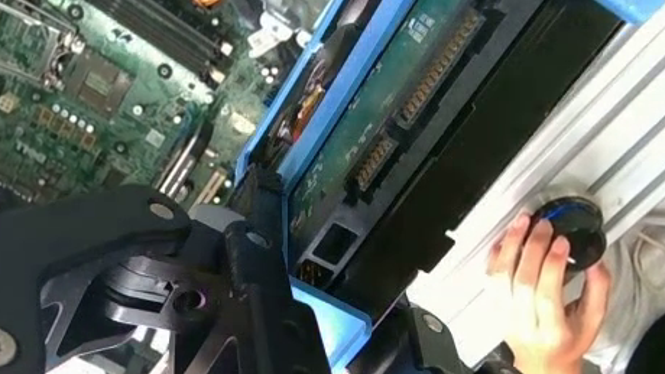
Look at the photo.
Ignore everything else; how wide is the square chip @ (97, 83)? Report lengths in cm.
4.4 centimetres.

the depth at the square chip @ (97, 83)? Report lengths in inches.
17.3 inches.

